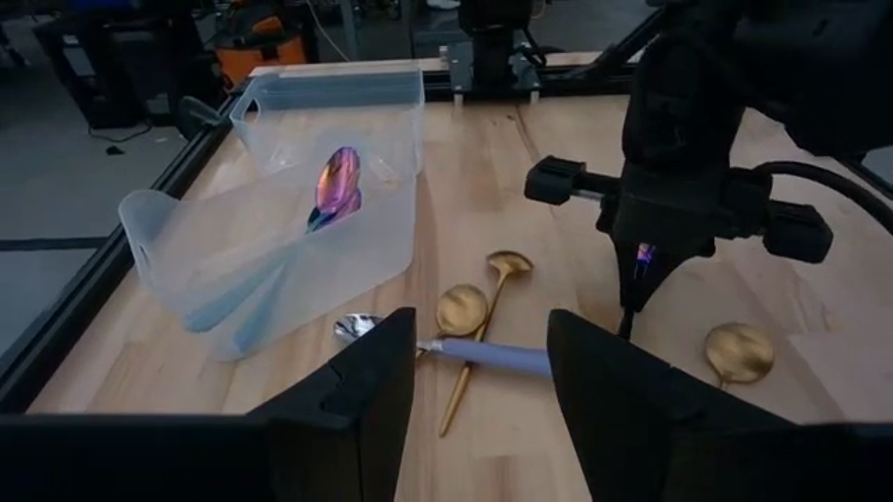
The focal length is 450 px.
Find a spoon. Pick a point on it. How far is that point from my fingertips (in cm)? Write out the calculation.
Where the fingertips would meet: pixel (491, 334), depth ≈ 11.0 cm
Spoon: pixel (740, 353), depth ≈ 29.6 cm
Ahead = object depth - fingertip depth = 29.6 - 11.0 = 18.6 cm
Right of the fingertips ≈ 18.2 cm
Down from the fingertips ≈ 4.6 cm
Straight-line distance = sqrt(ahead^2 + right^2 + down^2) = sqrt(18.6^2 + 18.2^2 + 4.6^2) = 26.4 cm
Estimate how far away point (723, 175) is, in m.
0.243
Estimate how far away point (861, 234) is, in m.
0.405
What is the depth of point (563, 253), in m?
0.399
